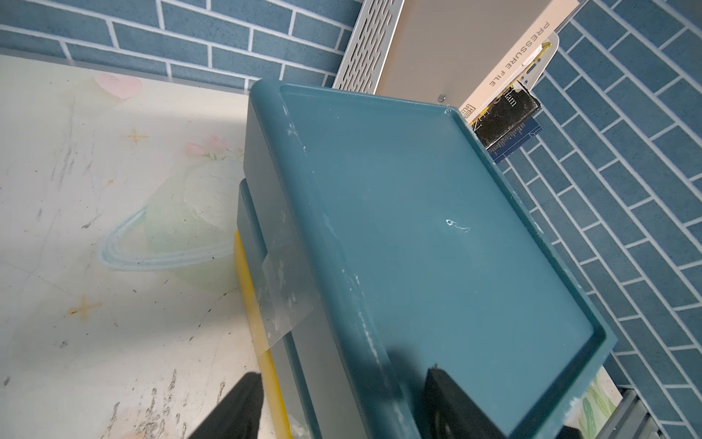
To point right at the yellow strip at (271, 387), I need to shift 2.7 inches left and 5.6 inches down.
Ignoring sideways offset, the yellow strip at (271, 387) is ahead of the fingertips along the tool axis by 3.4 inches.
